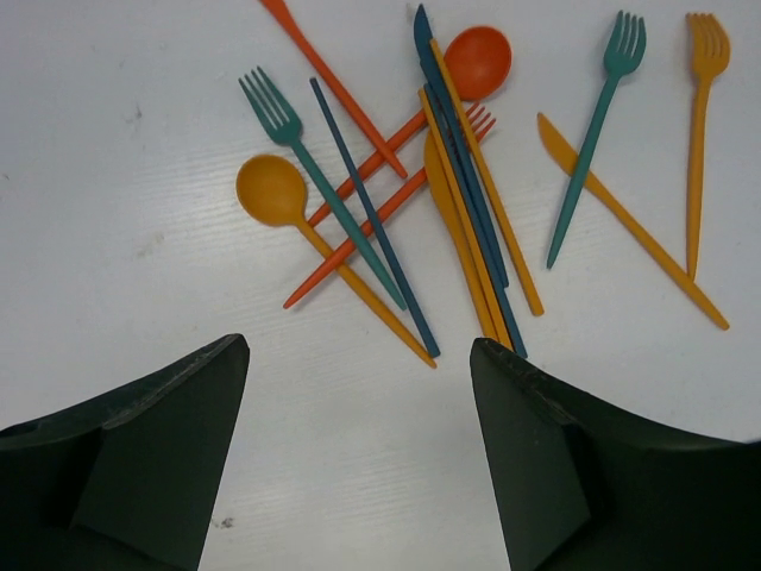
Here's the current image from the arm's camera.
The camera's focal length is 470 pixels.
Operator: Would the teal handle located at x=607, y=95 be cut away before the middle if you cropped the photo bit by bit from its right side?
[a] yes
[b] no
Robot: a
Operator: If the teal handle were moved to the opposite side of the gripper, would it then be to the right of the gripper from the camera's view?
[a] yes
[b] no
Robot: b
